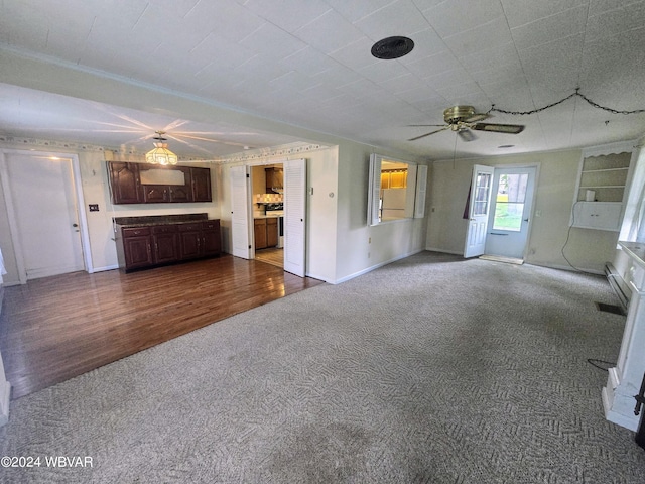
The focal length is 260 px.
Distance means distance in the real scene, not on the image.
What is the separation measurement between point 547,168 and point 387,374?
218 inches

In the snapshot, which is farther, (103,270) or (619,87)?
(103,270)

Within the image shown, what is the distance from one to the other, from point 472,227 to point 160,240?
21.3 ft

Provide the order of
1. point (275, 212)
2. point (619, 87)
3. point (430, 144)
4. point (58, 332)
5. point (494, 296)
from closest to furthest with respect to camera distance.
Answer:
point (619, 87)
point (58, 332)
point (494, 296)
point (430, 144)
point (275, 212)

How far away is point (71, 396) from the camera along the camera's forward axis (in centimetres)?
188

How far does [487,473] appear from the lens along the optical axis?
4.59 feet

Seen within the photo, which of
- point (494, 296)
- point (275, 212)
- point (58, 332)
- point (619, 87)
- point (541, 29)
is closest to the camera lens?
point (541, 29)

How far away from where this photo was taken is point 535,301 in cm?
359

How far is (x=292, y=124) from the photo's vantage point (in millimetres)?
3172

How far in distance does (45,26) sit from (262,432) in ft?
8.48

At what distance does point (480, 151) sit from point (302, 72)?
15.3ft

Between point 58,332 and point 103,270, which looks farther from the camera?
point 103,270

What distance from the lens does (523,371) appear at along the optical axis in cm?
222

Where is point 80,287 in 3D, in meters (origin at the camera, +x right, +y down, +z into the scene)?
(-3.72, 0.70, 3.99)

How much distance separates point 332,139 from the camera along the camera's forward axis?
3.76 meters

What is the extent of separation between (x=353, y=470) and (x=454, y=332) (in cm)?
190

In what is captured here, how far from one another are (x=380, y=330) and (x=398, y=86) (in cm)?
234

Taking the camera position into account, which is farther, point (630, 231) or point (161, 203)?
point (161, 203)

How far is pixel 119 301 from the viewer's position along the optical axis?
3.50m

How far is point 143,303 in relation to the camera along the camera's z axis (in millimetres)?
3477

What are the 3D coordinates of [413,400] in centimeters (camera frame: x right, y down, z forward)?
(66, 116, 189)

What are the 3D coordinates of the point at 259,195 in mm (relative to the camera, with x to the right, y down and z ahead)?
(-1650, -1228, 6809)

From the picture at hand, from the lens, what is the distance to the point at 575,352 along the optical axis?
97.5 inches
